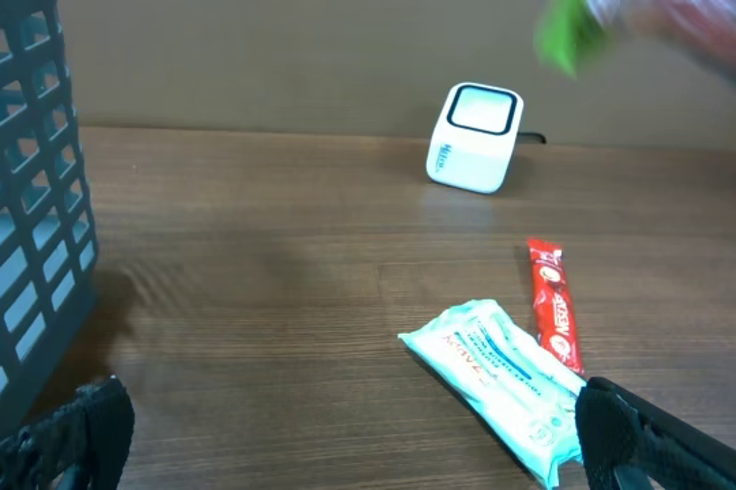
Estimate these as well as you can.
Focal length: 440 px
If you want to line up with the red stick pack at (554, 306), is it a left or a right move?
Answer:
Right.
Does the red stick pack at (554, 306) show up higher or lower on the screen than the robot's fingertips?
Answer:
Higher.
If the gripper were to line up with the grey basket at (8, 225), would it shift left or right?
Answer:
Left.
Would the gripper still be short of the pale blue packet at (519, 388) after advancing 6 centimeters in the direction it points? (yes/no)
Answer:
Yes.
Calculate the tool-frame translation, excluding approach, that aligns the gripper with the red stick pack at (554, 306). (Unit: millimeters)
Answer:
Right by 153 millimeters, down by 124 millimeters.
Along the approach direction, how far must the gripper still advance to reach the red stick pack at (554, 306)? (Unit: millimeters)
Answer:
222 millimeters.
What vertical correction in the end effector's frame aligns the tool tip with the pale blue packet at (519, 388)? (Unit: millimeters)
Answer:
Down by 122 millimeters.
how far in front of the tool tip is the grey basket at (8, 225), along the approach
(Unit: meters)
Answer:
0.125 meters.
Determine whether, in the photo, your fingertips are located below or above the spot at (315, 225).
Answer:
Below.
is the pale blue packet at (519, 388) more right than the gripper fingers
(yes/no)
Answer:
Yes.
